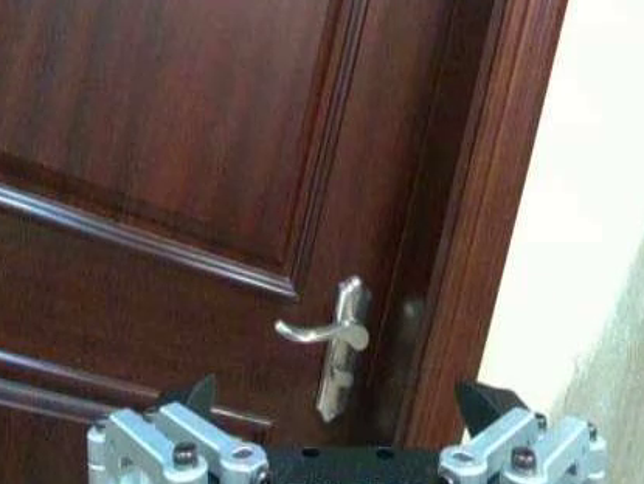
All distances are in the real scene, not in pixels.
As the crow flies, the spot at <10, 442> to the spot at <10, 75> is 299 mm.
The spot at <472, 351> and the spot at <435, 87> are 248 mm apart.
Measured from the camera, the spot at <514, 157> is 549 mm away.
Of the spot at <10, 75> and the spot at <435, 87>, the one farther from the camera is the spot at <435, 87>.
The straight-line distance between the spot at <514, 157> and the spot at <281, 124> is 263 mm.
